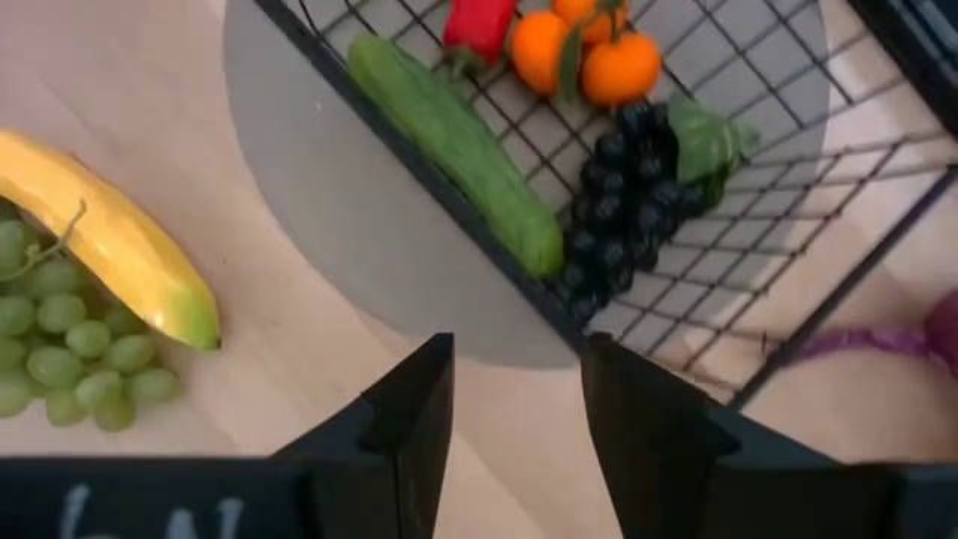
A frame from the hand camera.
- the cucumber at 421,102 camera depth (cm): 24.8
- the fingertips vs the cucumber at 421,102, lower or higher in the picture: lower
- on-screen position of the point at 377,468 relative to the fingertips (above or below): below
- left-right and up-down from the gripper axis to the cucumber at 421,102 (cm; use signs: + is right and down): -4.1, -4.9
